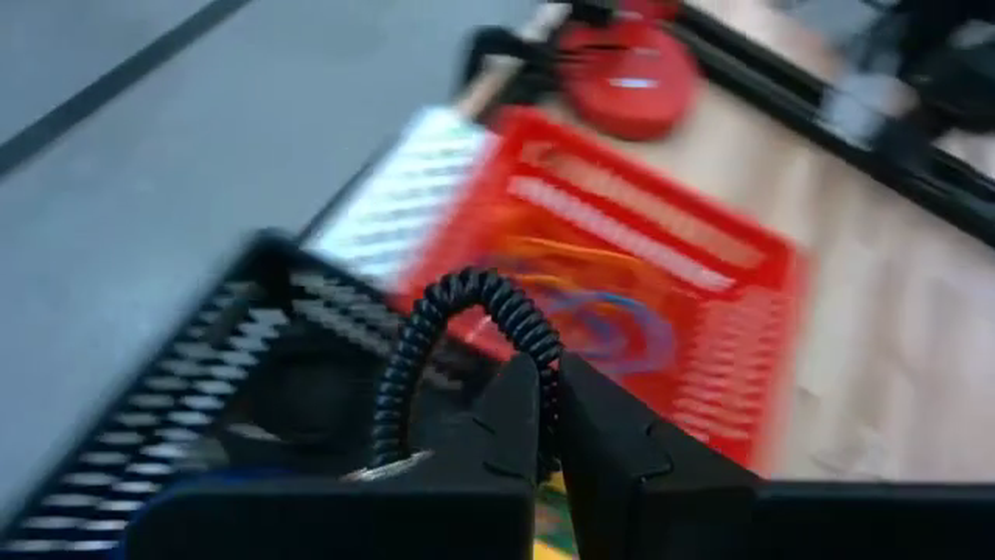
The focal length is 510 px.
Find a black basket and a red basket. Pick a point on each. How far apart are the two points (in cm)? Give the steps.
Black basket: at (243, 399), depth ≈ 20.6 cm
Red basket: at (661, 280), depth ≈ 25.6 cm
Gap across the image ≈ 19.4 cm
Depth gap = 25.6 − 20.6 = 5.0 cm
Straight-line distance = √(gap across the image² + depth gap²) = √(19.4² + 5.0²) = 20.0 cm
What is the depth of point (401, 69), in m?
1.565
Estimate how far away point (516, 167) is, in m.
0.247
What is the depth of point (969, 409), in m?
0.451
